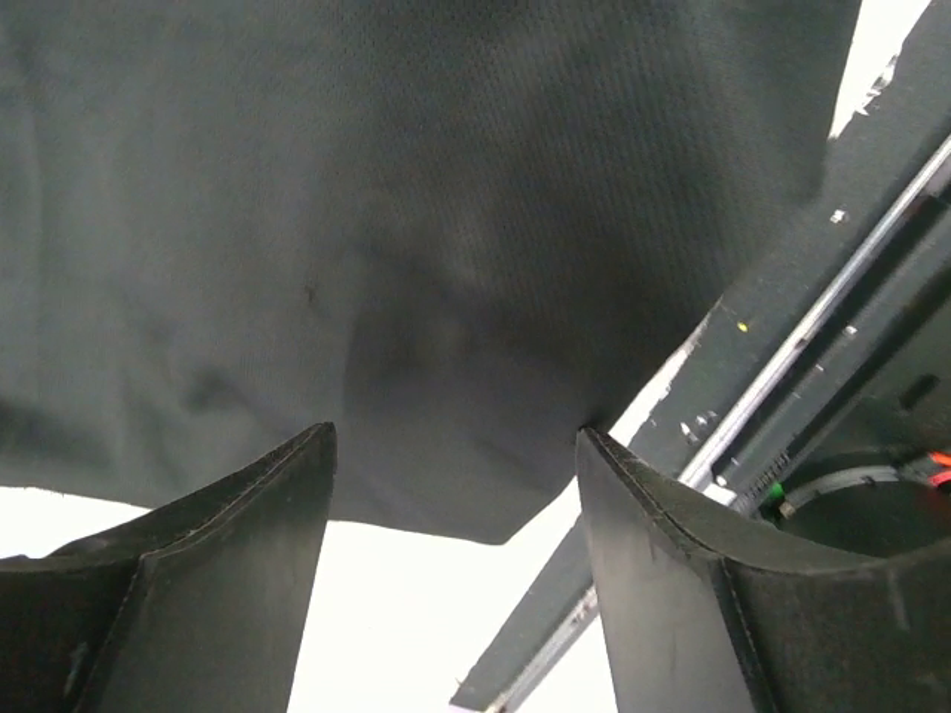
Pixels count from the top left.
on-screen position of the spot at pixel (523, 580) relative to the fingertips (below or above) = below
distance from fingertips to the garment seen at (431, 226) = 2 in
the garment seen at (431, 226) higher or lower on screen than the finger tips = higher
